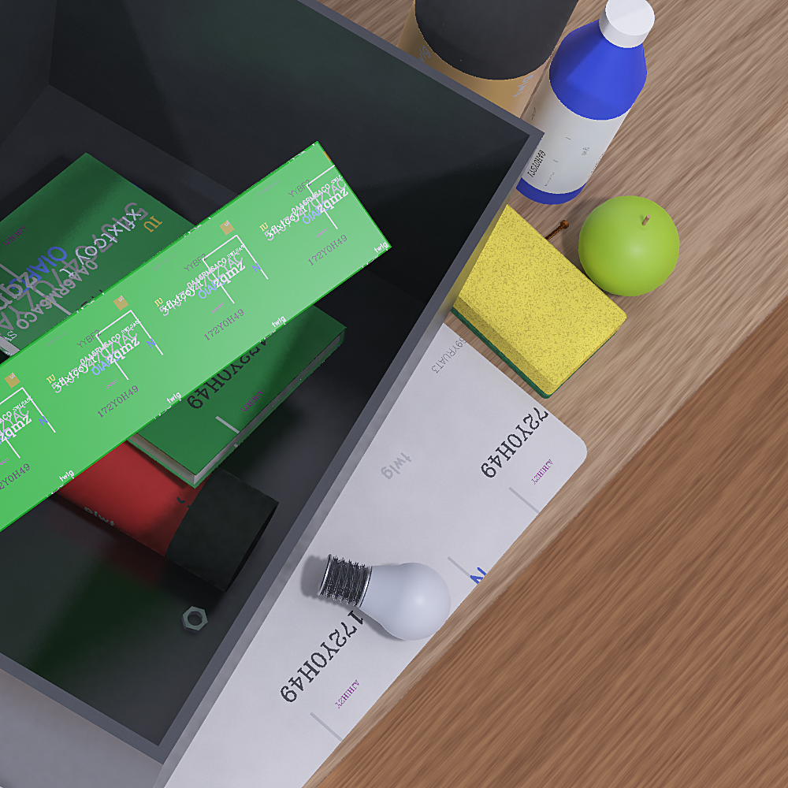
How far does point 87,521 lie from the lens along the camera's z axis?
3.799 feet

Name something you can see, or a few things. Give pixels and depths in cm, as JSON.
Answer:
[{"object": "nut", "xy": [199, 614], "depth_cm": 114.5}, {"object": "bottle", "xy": [585, 99], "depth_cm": 120.5}]

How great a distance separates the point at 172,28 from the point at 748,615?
3.410ft

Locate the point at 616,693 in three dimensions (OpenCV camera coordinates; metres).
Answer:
(0.213, 0.286, 1.906)

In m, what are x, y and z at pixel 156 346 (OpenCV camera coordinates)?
(-0.110, -0.022, 0.921)

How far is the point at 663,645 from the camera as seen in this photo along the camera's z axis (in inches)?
76.20

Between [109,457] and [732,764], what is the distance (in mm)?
976

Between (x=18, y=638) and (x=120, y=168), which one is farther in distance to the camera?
(x=120, y=168)

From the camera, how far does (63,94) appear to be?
4.162 ft

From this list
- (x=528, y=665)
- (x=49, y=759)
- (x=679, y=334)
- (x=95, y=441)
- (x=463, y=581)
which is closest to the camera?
(x=95, y=441)

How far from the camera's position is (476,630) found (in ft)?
6.24

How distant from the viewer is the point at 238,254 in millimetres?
930

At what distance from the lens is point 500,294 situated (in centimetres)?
125.3

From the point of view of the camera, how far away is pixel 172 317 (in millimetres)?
923

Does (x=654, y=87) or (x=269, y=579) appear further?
(x=654, y=87)

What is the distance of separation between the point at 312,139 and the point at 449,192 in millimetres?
90

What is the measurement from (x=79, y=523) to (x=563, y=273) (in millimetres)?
346

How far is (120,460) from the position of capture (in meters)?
1.11
